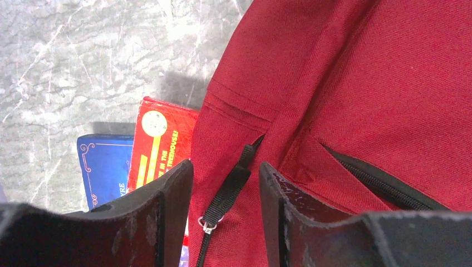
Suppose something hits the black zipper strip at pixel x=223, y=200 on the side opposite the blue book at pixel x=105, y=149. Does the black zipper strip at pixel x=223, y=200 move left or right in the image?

Left.

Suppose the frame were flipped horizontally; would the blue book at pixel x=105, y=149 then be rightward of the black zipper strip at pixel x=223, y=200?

Yes.

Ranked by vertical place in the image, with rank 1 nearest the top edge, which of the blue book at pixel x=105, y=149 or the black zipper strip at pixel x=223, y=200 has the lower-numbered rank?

The blue book.

